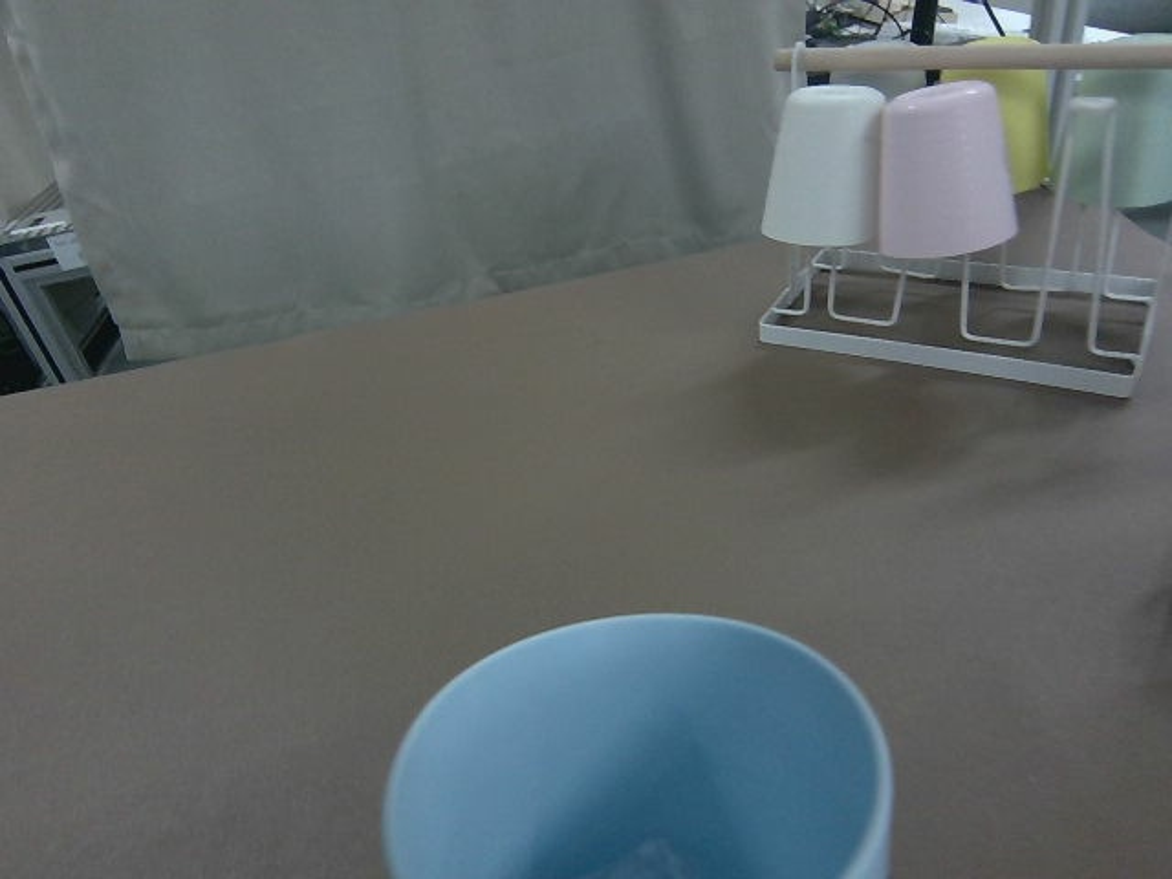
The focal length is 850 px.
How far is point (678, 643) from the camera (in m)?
0.21
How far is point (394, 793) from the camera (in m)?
0.18
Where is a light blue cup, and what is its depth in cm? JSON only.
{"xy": [698, 737], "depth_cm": 21.1}
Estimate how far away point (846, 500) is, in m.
0.45
